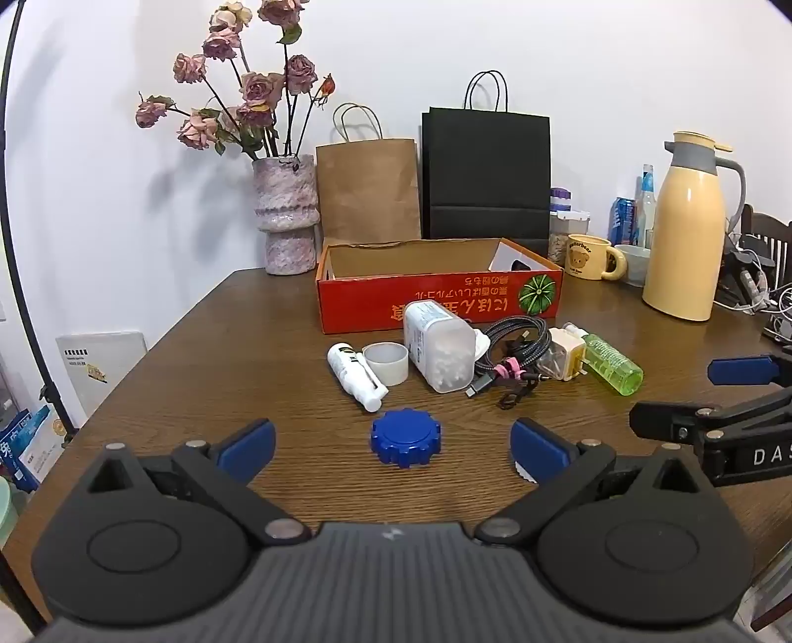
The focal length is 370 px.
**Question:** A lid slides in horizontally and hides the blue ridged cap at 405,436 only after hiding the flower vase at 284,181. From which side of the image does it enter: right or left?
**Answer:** Left.

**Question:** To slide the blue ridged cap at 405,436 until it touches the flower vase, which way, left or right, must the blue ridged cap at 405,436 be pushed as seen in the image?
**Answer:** Left.

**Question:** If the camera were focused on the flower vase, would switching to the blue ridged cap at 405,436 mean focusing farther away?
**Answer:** No.

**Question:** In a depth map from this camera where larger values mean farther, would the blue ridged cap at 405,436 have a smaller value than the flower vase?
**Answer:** Yes.

